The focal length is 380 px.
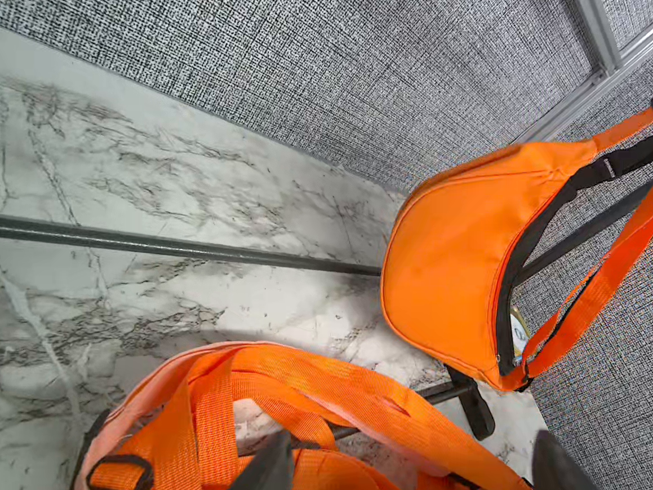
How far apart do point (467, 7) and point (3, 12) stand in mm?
539

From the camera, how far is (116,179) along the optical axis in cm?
40.1

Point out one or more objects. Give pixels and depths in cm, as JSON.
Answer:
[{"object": "straps", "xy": [322, 387], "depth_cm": 36.0}]

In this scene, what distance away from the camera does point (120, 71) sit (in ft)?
1.65

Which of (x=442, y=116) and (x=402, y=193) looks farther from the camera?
(x=402, y=193)

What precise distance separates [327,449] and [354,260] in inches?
10.21

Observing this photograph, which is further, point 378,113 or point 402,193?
point 402,193

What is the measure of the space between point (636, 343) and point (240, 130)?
0.75 metres

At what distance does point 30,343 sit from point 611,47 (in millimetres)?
870

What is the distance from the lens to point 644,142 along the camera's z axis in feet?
1.08

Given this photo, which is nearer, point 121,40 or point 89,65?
point 89,65

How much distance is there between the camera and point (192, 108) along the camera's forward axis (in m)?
0.52

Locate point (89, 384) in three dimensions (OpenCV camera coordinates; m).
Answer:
(-0.156, 0.089, 0.303)

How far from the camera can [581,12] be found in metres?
0.54

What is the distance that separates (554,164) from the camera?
1.045 feet

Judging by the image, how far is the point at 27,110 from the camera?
0.39m

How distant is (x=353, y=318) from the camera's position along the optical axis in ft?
1.62

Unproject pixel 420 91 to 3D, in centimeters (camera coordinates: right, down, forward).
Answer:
(16.8, -25.1, 63.3)
